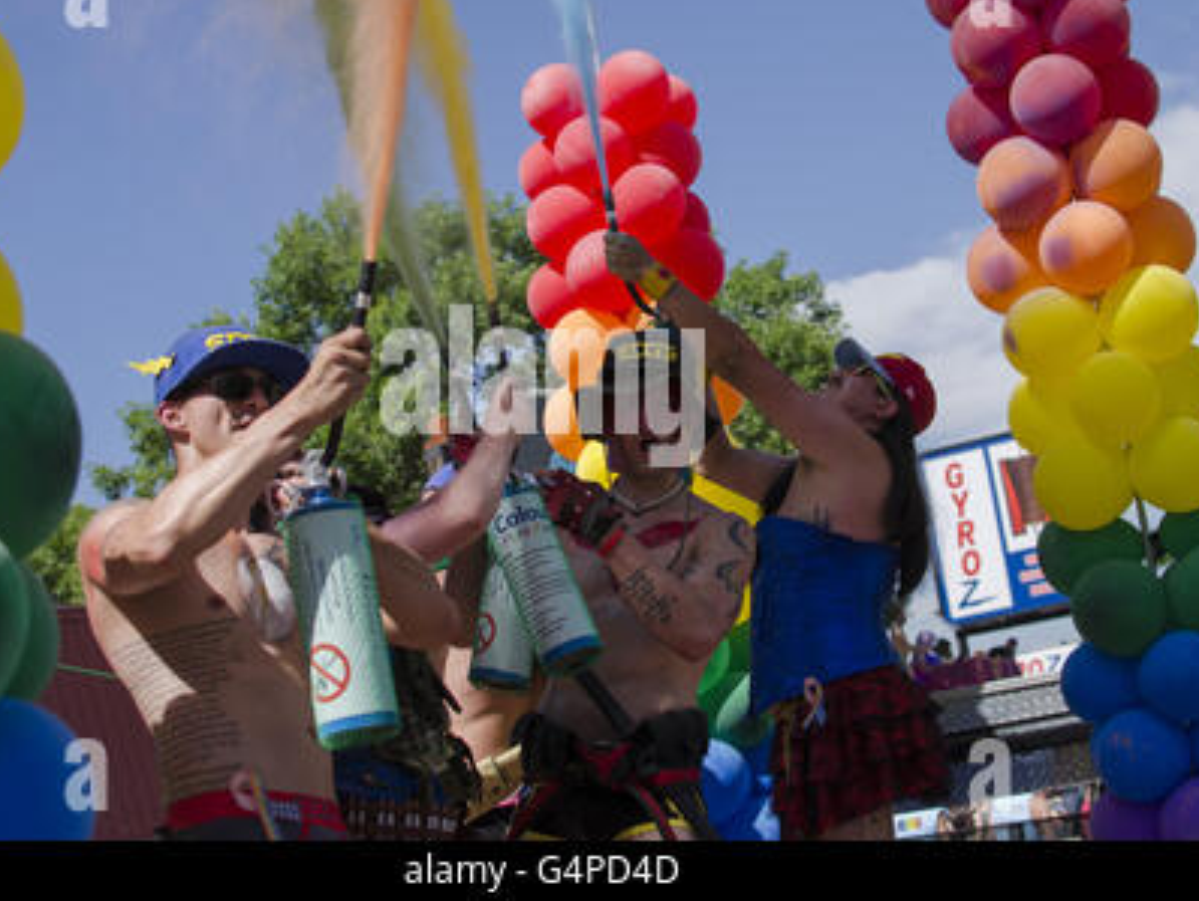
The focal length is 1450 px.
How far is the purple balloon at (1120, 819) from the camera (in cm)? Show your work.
Endpoints: (1089, 816), (1159, 816)
Real size ≈ 31.4 cm
Size in pixels = 1159 - 1089 = 70 px
Distance = focal length × real size / size in pixels = 1450 × 31.4 / 70 = 650.4 cm
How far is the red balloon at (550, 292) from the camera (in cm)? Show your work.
Endpoints: (533, 273), (566, 313)
Real size ≈ 27.7 cm
Size in pixels = √((566 - 533)² + (313 - 273)²) = 52 px
Distance = focal length × real size / size in pixels = 1450 × 27.7 / 52 = 772.4 cm
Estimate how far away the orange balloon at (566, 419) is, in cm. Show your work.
Endpoints: (553, 389), (571, 461)
Real size ≈ 40.2 cm
Size in pixels = √((571 - 553)² + (461 - 389)²) = 74 px
Distance = focal length × real size / size in pixels = 1450 × 40.2 / 74 = 787.7 cm
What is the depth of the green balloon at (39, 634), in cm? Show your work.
Endpoints: (40, 577), (23, 701)
Real size ≈ 24.6 cm
Size in pixels = √((40 - 23)² + (701 - 577)²) = 125 px
Distance = focal length × real size / size in pixels = 1450 × 24.6 / 125 = 285.4 cm
